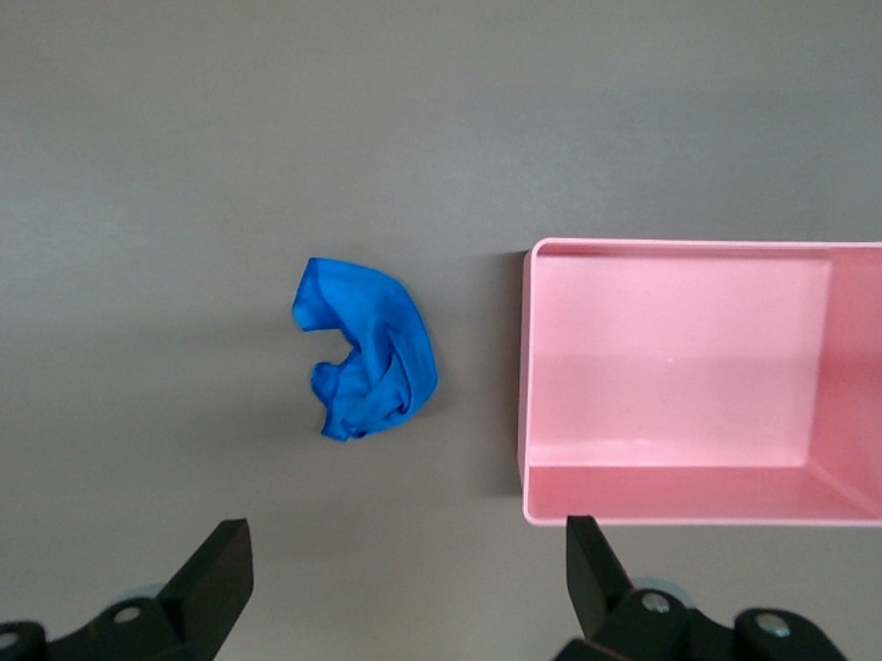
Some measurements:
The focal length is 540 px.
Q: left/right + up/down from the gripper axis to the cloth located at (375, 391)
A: Left by 0.050 m; down by 0.033 m.
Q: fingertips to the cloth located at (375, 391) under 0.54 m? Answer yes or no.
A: Yes.
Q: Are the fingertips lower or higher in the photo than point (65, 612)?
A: Higher.
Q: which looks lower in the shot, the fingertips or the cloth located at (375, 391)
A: The fingertips.
